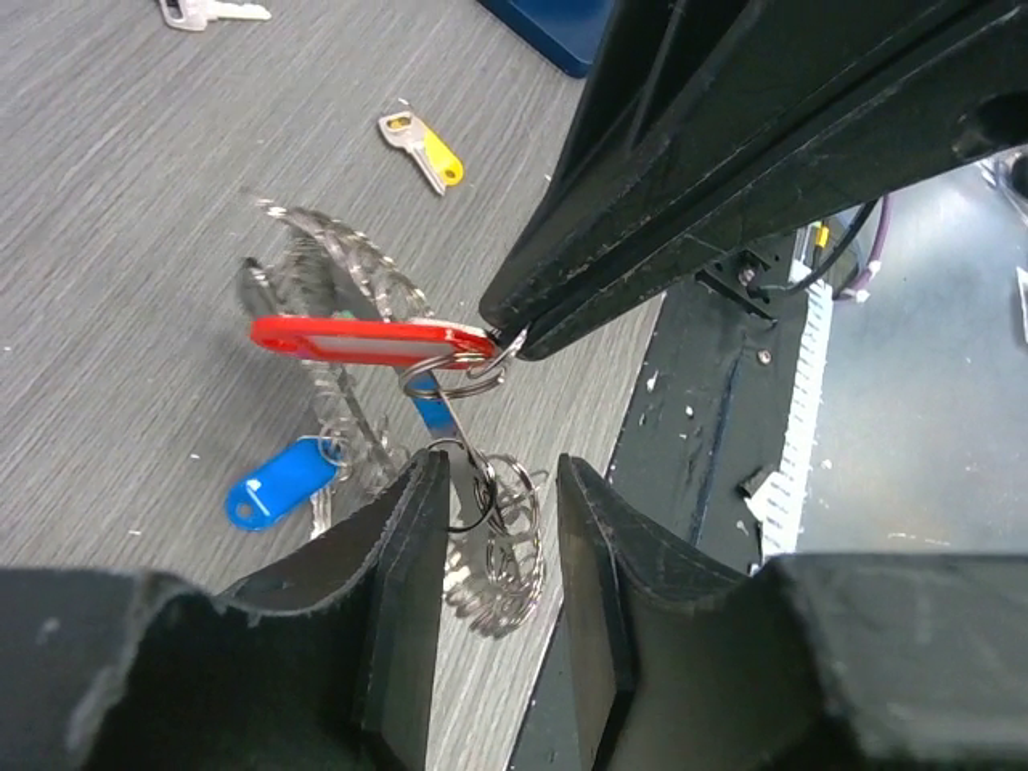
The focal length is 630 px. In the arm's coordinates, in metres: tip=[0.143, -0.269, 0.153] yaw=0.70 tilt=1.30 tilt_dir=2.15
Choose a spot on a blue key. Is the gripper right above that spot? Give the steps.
Blue key: pixel (297, 473)
Spot straight below the gripper: (378, 551)
Gap right in the picture ≈ -0.038 m
Gap up in the picture ≈ 0.025 m
Picture right, in the arm's axes = (cos(yaw), sin(yaw)) = (cos(0.70), sin(0.70)) = (0.765, 0.644)
Picture up, in the arm's axes = (-sin(yaw), cos(yaw)) = (-0.644, 0.765)
Move = gap right · picture right + gap up · picture up = -0.038 · (0.765, 0.644) + 0.025 · (-0.644, 0.765) = (-0.045, -0.005) m
New position = tip + move = (0.143, -0.269) + (-0.045, -0.005) = (0.098, -0.274) m
Length of the move = √((-0.045)² + (-0.005)²) = 0.045 m
Lined up (within 0.02 m)? 0.045 ≥ 0.02, so no
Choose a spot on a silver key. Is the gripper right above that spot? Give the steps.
Silver key: pixel (405, 132)
Spot straight below the gripper: (378, 551)
Gap right in the picture ≈ -0.005 m (as if seen from straight overhead; perspective puts the point's pixel right of the landing spot)
Gap up in the picture ≈ 0.221 m
Picture right, in the arm's axes = (cos(yaw), sin(yaw)) = (cos(0.70), sin(0.70)) = (0.765, 0.644)
Picture up, in the arm's axes = (-sin(yaw), cos(yaw)) = (-0.644, 0.765)
Move = gap right · picture right + gap up · picture up = -0.005 · (0.765, 0.644) + 0.221 · (-0.644, 0.765) = (-0.146, 0.166) m
New position = tip + move = (0.143, -0.269) + (-0.146, 0.166) = (-0.003, -0.103) m
Length of the move = √((-0.146)² + 0.166²) = 0.221 m
Lined up (within 0.02 m)? 0.221 ≥ 0.02, so no
